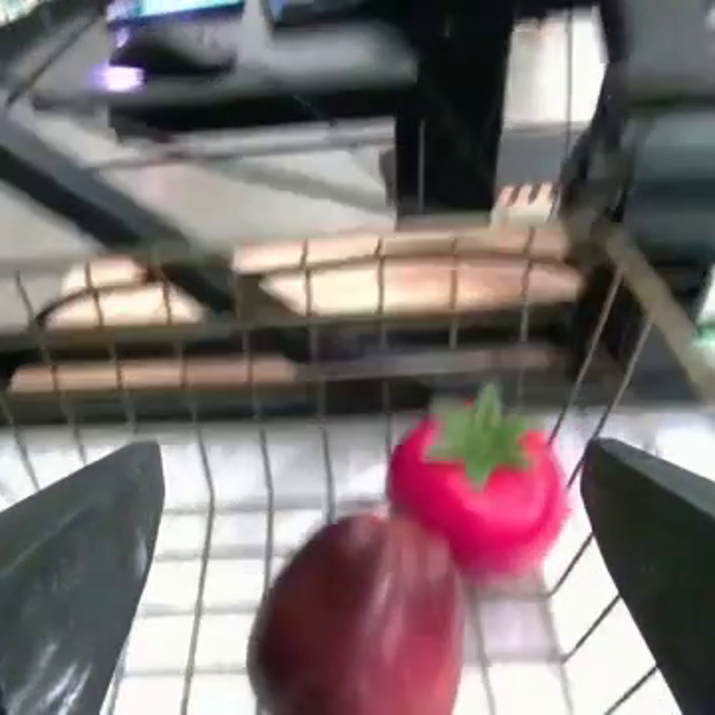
> How much more must the gripper move forward for its fingers to be level with the red tomato at pixel (x=497, y=519)? No need to be exact.
~97 millimetres.
> To aim at the red tomato at pixel (x=497, y=519), where should the TCP go, across and up or down? No need to be exact.
Right: 56 millimetres / down: 77 millimetres.
